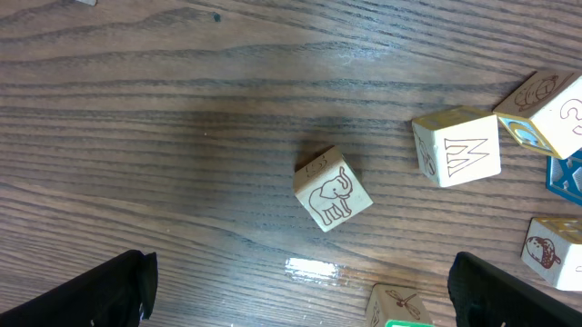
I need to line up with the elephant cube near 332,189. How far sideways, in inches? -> Estimate: 0.8 inches to the right.
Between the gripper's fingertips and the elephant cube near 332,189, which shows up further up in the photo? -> The elephant cube near 332,189 is further up in the photo.
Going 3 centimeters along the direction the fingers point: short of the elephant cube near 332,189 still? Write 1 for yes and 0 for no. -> 1
